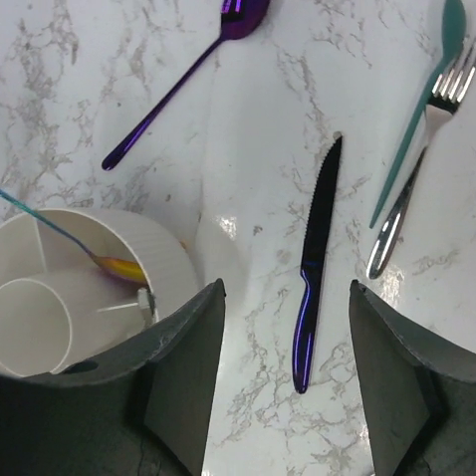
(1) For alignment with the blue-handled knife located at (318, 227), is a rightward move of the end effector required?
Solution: Yes
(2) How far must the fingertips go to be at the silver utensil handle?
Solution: I'd put it at 18.5 centimeters.
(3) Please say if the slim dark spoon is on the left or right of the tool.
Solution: Left for the slim dark spoon.
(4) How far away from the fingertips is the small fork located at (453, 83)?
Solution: My estimate: 24.3 centimeters.
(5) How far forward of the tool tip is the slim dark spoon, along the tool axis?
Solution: Still 25.0 centimeters.
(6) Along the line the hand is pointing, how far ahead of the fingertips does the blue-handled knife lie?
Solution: It's 13.3 centimeters.
